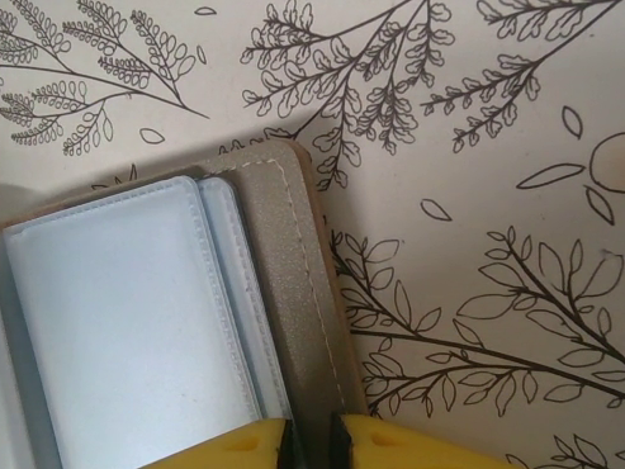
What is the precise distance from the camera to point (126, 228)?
0.314ft

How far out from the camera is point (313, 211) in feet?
0.279

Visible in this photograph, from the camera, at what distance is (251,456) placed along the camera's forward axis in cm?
7.3

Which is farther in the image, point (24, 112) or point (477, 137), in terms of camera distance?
point (24, 112)

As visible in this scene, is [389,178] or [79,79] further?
[79,79]

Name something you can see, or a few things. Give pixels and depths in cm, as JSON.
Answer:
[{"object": "card holder", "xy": [141, 327], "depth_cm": 9.9}]

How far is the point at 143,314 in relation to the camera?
9.8 cm

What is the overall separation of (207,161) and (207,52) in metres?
0.021

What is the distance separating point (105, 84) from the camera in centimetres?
10.8

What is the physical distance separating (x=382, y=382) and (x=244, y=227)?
3.8 cm

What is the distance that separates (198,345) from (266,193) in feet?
0.108

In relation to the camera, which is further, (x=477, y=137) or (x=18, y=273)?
(x=18, y=273)

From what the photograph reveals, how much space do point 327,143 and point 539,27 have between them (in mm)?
37

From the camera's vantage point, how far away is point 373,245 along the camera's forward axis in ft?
0.288

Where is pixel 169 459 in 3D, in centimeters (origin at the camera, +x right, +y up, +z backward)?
(-2.1, -3.4, -7.2)

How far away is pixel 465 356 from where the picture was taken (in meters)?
0.083

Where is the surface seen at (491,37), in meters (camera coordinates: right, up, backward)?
(0.027, 0.030, -0.077)

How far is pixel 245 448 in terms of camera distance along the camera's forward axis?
78mm
